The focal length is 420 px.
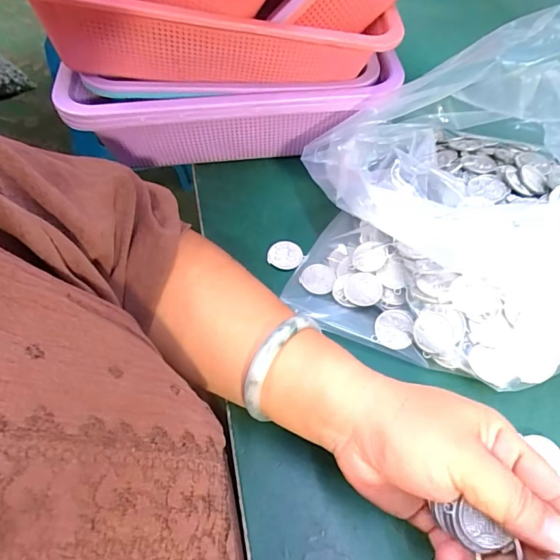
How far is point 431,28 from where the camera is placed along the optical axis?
0.83 meters

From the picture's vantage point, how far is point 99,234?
224mm

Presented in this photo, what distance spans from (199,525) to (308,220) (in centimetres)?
26.0

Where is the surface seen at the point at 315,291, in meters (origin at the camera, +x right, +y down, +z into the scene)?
(0.029, 0.008, 0.340)

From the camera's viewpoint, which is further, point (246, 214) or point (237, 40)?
point (246, 214)

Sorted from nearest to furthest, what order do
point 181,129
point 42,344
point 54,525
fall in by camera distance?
point 54,525 → point 42,344 → point 181,129

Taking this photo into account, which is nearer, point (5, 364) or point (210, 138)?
point (5, 364)

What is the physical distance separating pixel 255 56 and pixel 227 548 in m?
0.33

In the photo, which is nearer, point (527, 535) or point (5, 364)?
point (5, 364)

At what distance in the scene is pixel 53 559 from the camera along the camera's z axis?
142 mm

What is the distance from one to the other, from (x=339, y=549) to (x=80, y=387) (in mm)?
178

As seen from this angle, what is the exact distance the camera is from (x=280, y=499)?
0.866ft

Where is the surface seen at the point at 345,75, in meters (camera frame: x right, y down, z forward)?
(0.058, -0.181, 0.356)

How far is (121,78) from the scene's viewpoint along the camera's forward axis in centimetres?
33.7

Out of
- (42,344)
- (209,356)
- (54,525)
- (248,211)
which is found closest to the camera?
(54,525)

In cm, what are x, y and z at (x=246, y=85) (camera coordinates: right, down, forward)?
(-2.8, -16.6, 34.5)

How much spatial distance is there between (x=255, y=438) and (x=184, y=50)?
11.28 inches

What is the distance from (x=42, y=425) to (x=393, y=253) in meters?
0.26

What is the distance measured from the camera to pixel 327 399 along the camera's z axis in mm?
223

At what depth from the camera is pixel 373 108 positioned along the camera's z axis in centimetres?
35.0

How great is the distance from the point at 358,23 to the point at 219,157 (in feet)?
0.57

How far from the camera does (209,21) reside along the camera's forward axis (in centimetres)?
27.9

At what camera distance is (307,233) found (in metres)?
0.37
